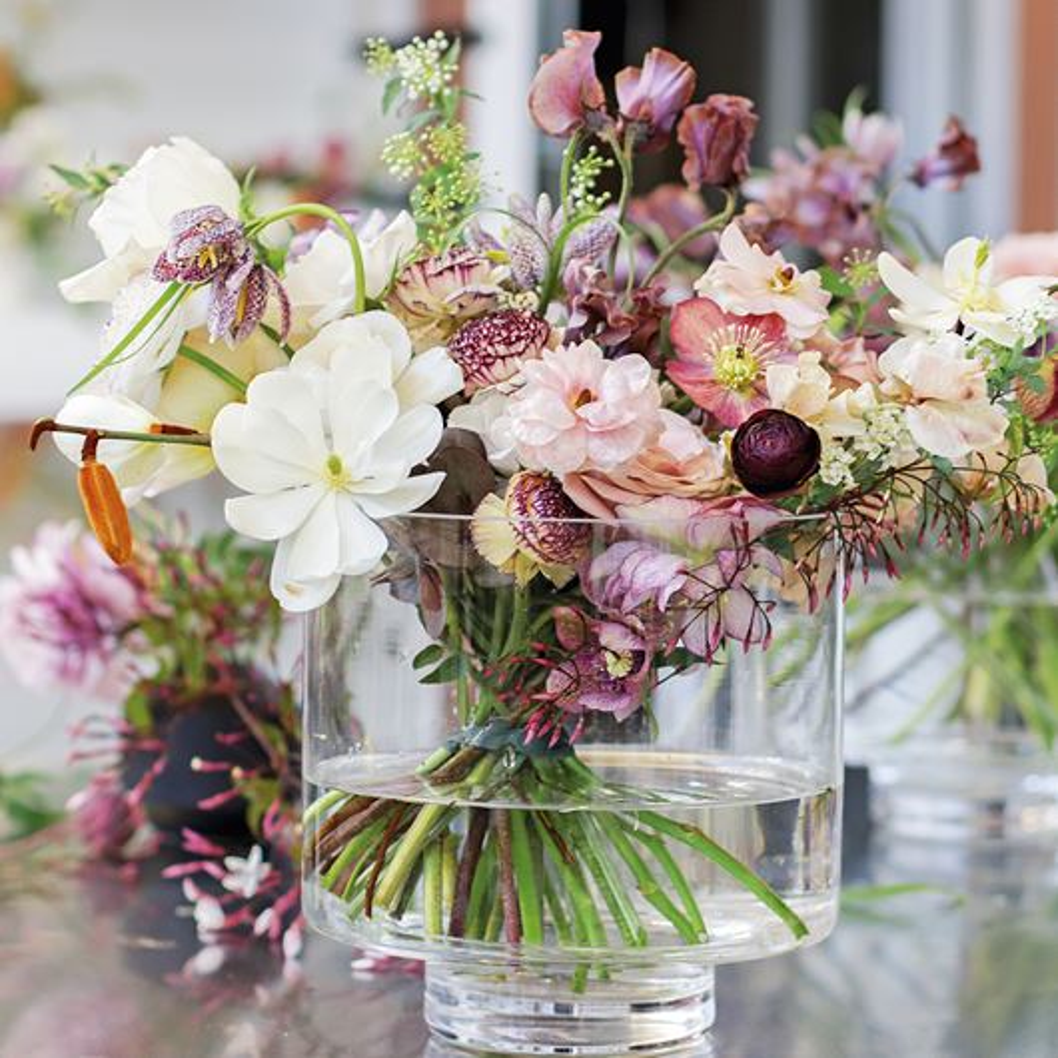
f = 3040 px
### How far from the camera would you say the glass vase at [567, 787] is in centimeters? A rough figure will do.
113

### Range to the small dark vase at [202, 745] in centimeters? A rough figure will do.
149

### Work out how far the thin green stalk at [727, 867] is from the camera's viewpoint. Measure in centimeters. A rough figure will do.
114

### How far from the camera would you say the pale pink ranunculus at [655, 472] is in centimeters? A rough figure will do.
109

### 50cm: is the vase base at [569, 1013] farther than that from the camera? (Y/N)
Y

### How far back from the lens is the surface at [238, 623] in centimeters? A rough figure will do.
153

### Find the distance between the surface at [969, 308] and the camera. Measure in centimeters. A rough figure will do.
113

